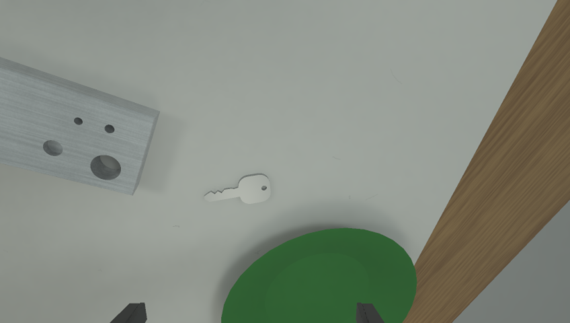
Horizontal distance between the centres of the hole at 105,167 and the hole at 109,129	1.0 inches
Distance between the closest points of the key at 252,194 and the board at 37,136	1.7 inches
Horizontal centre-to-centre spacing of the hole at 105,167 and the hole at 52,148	1.1 inches
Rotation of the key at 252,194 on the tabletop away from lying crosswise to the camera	5 deg
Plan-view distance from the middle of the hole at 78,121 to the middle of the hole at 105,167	1.2 inches
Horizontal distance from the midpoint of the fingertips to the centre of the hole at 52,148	4.2 inches
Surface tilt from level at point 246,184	0 deg
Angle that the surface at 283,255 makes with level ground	26 deg
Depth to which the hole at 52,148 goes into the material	0.2 inches
